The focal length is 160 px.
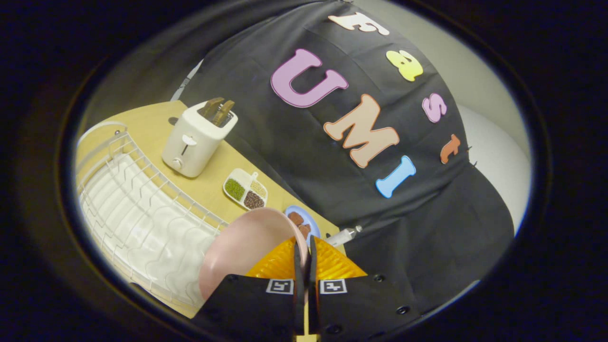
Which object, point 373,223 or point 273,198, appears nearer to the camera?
point 273,198

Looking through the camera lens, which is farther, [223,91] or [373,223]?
[373,223]

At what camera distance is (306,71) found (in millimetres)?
596

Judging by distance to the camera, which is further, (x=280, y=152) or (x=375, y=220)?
(x=375, y=220)

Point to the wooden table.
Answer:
(152, 124)

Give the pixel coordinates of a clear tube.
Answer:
(345, 233)

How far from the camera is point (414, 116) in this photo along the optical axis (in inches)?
28.27

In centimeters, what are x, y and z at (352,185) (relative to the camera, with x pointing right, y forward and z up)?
(27.3, 89.3, -5.5)

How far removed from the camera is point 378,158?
831mm

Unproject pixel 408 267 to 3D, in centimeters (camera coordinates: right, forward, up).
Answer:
(70.1, 71.7, -71.0)

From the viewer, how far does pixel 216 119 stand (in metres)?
0.350

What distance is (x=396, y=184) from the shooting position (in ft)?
2.965

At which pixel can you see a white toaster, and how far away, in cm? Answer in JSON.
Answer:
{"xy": [197, 137], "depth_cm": 29.0}

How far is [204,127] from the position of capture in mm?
296

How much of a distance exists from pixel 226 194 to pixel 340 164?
1.988 feet

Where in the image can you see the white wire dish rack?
(143, 208)

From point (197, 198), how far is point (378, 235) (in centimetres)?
120.6

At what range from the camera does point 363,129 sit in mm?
756

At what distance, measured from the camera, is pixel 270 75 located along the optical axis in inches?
23.08

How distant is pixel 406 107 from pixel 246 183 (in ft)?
3.181

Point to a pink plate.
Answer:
(242, 246)

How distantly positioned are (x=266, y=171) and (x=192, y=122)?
0.581 metres
